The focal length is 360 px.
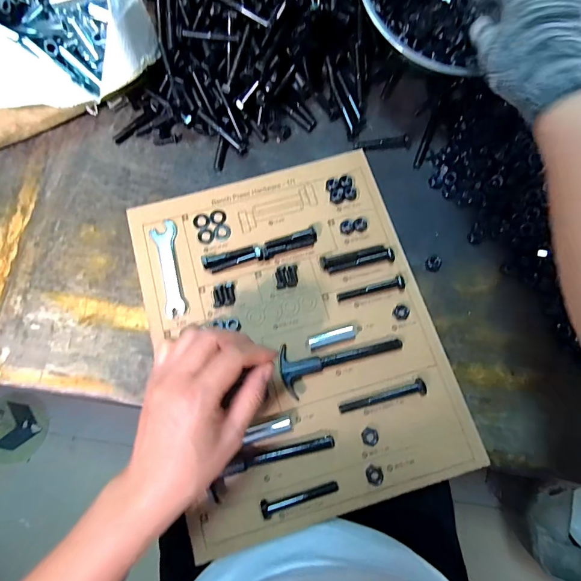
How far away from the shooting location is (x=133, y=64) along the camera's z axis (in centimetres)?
39.2

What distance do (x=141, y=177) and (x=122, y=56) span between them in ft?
0.422

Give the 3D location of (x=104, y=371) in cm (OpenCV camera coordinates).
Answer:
(-20.3, 8.8, 39.2)

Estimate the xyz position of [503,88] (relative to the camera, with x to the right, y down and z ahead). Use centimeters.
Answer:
(17.2, -16.3, 28.9)

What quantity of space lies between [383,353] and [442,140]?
10.96 inches

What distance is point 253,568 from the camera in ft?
1.232

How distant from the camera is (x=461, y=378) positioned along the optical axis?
1.257 feet

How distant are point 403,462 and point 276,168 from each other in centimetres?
36.8

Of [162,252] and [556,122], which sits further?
[162,252]

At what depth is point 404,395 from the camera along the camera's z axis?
14.75 inches

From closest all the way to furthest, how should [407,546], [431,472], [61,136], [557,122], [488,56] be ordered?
[557,122], [488,56], [431,472], [407,546], [61,136]

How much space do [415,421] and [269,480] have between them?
0.159 metres

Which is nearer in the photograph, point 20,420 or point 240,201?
point 240,201

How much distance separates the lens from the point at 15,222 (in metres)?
0.435

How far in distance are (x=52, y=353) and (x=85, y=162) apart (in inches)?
9.51

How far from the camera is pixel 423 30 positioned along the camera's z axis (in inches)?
15.46

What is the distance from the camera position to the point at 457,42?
39.3 cm

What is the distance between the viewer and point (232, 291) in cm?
40.8

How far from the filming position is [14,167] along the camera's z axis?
1.487 feet

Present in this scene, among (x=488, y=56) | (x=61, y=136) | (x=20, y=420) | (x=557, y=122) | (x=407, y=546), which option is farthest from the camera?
(x=20, y=420)

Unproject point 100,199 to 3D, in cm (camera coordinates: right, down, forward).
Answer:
(-23.5, -11.3, 44.5)

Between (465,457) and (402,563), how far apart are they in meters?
0.145
